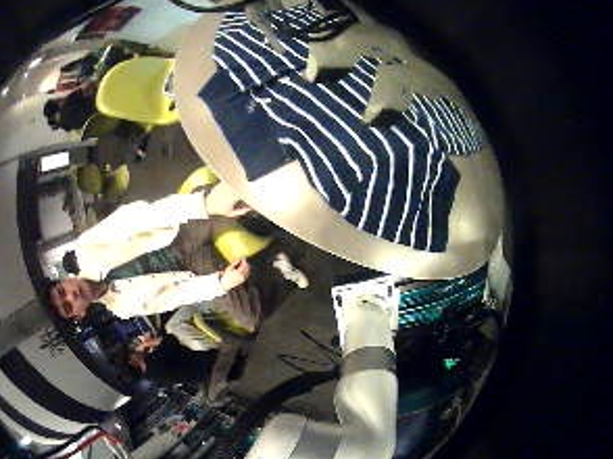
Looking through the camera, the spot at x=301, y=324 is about 1231 millimeters away.
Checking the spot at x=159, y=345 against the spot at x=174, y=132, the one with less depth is the spot at x=159, y=345.
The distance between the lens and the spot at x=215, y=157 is 250 millimeters.
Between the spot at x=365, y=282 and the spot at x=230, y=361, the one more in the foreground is the spot at x=365, y=282.
